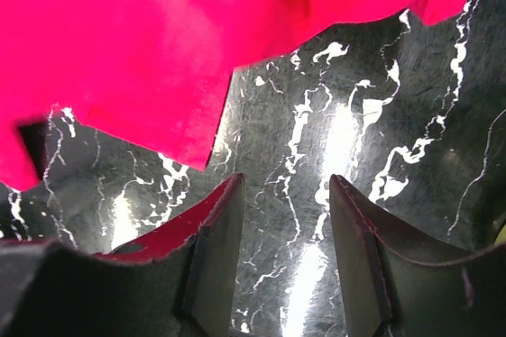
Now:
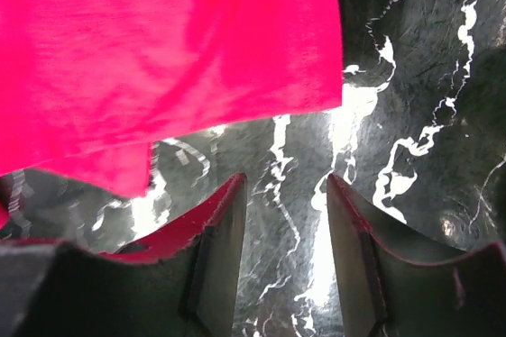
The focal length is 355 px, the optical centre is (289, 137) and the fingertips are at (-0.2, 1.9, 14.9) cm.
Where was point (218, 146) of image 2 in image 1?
[242, 137]
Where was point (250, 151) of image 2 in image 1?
[269, 144]
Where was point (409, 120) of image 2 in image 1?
[407, 131]
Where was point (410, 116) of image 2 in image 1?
[408, 128]
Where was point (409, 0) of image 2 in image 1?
[415, 33]
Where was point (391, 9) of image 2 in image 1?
[401, 39]
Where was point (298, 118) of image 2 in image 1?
[314, 119]
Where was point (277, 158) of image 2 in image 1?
[292, 152]
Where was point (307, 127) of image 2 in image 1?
[321, 128]
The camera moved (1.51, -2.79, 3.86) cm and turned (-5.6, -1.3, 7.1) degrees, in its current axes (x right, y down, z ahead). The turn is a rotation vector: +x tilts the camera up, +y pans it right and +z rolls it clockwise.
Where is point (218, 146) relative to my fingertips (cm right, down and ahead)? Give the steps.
Same point in image 1: (242, 137)
Lens distortion: small
Corrected for the turn = (242, 137) rotated by (5.6, 1.3, -7.1) degrees = (248, 108)
Parallax in y = 108 − 146 = -38 px
Pixels from centre = 108 − 137 = -29 px
Depth = (focal length × move down − pixels from centre × move ahead) ÷ parallax = (355 × (-2.79) − (-29) × 3.86) ÷ (-38) = (-990.45 − (-111.94)) ÷ (-38) = -878.51 ÷ (-38) = 23.1 cm
Right of the camera = (x − centre x) × depth ÷ focal length = (218 − 289) × 23.1 ÷ 355 = -4.6 cm
Down from the camera = (y − centre y) × depth ÷ focal length = (146 − 137) × 23.1 ÷ 355 = 0.6 cm
Offset = (right, down, depth) − fingertips = (-4.6, 0.6, 23.1) − (-0.2, 1.9, 14.9) = (-4.4, -1.3, 8.2) cm
Between the fingers? no
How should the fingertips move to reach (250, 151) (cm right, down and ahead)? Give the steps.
Same point in image 1: (269, 144)
Lens distortion: small
Corrected for the turn = (269, 144) rotated by (5.6, 1.3, -7.1) degrees = (276, 111)
Parallax in y = 111 − 151 = -40 px
Pixels from centre = 111 − 137 = -26 px
Depth = (focal length × move down − pixels from centre × move ahead) ÷ parallax = (355 × (-2.79) − (-26) × 3.86) ÷ (-40) = (-990.45 − (-100.36)) ÷ (-40) = -890.09 ÷ (-40) = 22.3 cm
Right of the camera = (x − centre x) × depth ÷ focal length = (250 − 289) × 22.3 ÷ 355 = -2.4 cm
Down from the camera = (y − centre y) × depth ÷ focal length = (151 − 137) × 22.3 ÷ 355 = 0.9 cm
Offset = (right, down, depth) − fingertips = (-2.4, 0.9, 22.3) − (-0.2, 1.9, 14.9) = (-2.2, -1.0, 7.4) cm
Between the fingers? no
